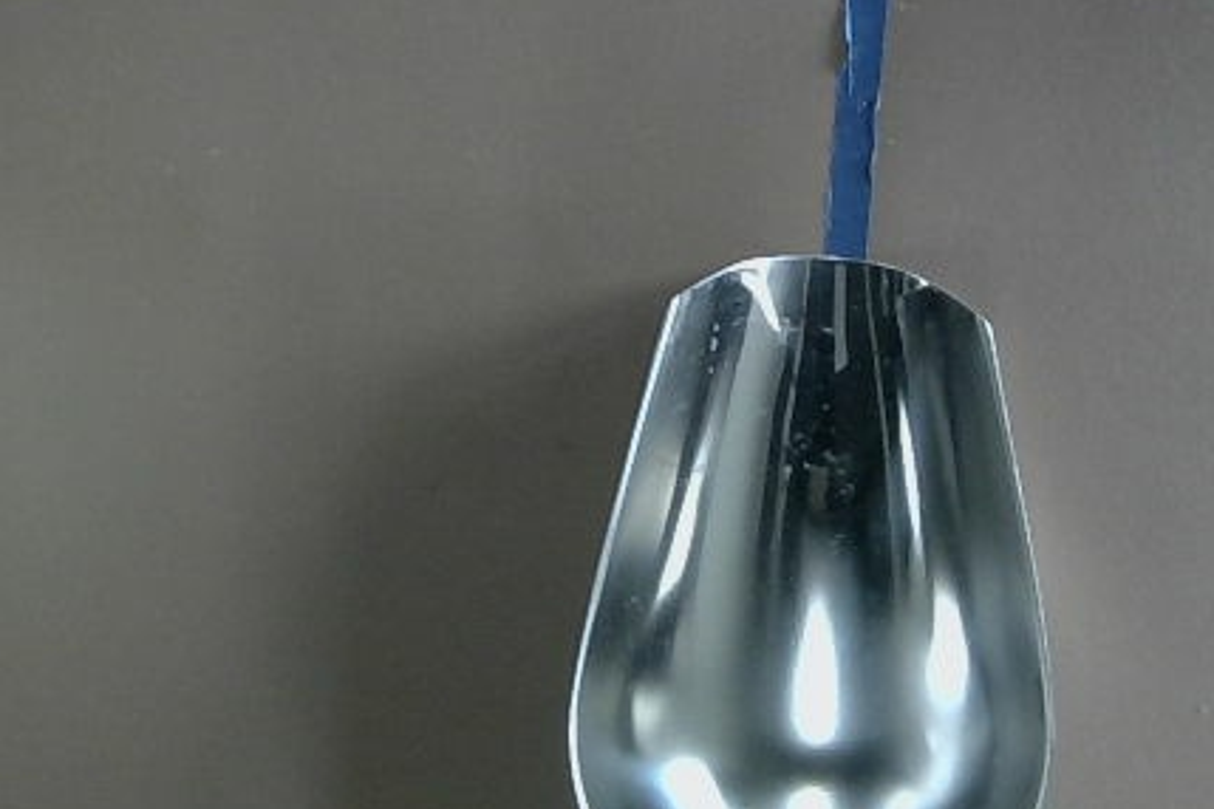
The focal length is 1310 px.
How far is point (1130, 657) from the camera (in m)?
0.296
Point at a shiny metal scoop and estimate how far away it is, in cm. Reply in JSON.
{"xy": [813, 694], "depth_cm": 27.5}
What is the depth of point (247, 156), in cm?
31.2
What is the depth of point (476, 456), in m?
0.308
